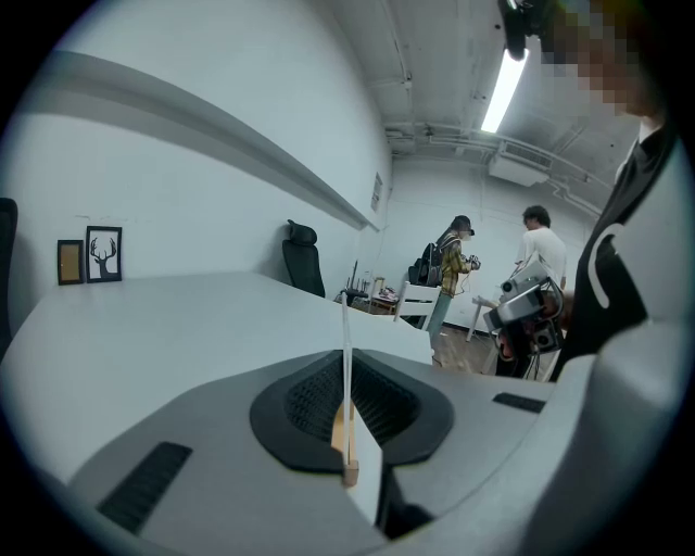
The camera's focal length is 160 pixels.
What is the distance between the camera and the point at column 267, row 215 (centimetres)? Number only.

91.9

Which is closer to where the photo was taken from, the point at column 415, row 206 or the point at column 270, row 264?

point at column 270, row 264

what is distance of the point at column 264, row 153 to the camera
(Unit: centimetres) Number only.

73.5

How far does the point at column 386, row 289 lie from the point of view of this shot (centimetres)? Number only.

216.5

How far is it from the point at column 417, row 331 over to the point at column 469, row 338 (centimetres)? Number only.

238.6

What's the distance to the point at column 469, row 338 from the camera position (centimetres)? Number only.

209.5

